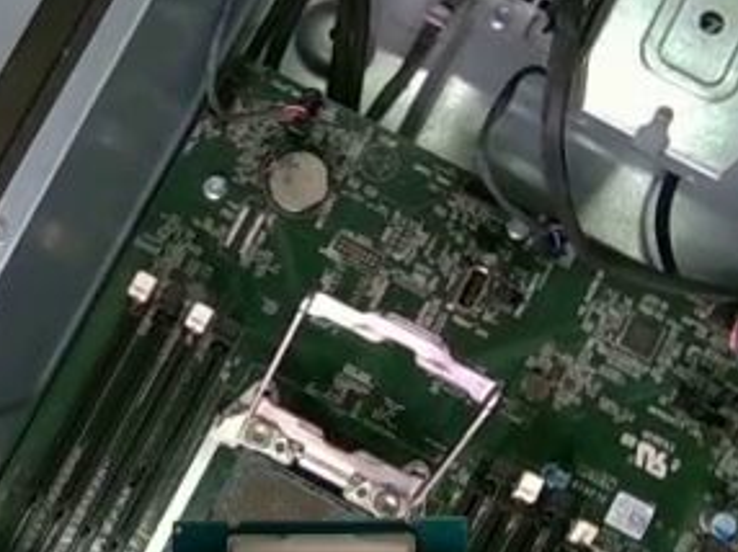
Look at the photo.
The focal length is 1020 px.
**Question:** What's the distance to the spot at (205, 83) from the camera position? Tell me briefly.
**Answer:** About 32.8cm.

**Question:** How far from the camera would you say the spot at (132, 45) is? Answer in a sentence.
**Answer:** I'd estimate 19.4cm.

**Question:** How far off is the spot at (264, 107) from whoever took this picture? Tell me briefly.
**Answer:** Approximately 33.9cm.

